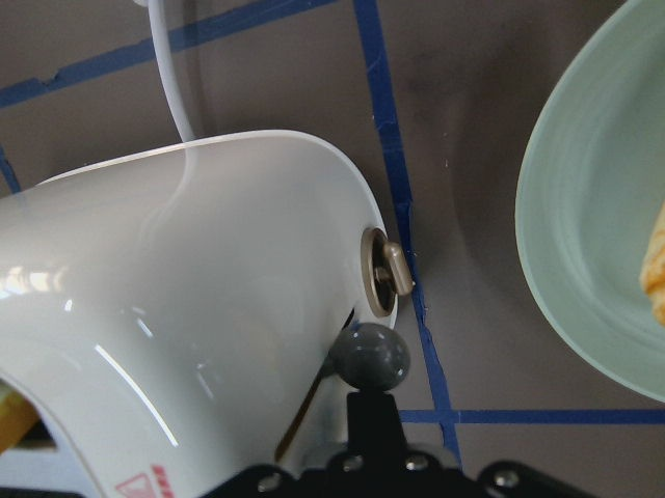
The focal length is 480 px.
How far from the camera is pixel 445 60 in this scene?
20.9 cm

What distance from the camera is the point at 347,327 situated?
167 mm

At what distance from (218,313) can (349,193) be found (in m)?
0.103

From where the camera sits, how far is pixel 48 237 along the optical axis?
0.432 ft

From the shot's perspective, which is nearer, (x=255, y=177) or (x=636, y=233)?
(x=255, y=177)

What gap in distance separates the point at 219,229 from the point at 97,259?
3.6 cm

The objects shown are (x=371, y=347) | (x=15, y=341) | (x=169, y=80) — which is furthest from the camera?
(x=169, y=80)

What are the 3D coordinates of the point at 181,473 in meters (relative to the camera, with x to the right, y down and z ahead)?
(-0.038, 0.055, 0.115)

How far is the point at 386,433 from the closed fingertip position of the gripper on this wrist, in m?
0.032

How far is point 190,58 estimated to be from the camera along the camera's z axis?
0.786 ft

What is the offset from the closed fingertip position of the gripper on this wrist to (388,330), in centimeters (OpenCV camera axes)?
(0.6, -3.2, 0.1)

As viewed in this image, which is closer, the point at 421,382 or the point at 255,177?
the point at 255,177

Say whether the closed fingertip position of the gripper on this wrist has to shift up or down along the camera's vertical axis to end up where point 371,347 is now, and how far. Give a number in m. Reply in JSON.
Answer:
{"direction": "up", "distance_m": 0.027}

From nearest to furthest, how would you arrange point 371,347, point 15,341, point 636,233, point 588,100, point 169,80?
point 15,341 < point 371,347 < point 588,100 < point 636,233 < point 169,80

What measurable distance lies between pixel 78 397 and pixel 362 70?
17.4cm

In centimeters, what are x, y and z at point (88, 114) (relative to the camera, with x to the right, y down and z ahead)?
(-14.1, -7.4, 27.1)

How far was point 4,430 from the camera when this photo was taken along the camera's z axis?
0.447 ft

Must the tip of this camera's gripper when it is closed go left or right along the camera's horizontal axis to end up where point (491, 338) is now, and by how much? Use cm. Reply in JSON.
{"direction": "right", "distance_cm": 7.2}

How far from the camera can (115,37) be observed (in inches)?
9.73

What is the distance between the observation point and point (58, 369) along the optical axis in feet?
0.369

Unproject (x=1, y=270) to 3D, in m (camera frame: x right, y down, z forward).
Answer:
(-0.086, 0.006, 0.122)

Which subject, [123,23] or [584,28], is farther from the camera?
[123,23]

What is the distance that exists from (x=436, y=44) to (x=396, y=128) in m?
0.040

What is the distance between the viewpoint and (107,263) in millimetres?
121

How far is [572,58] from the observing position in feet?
0.643

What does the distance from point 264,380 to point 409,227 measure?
137 mm

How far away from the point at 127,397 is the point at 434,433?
0.230 meters
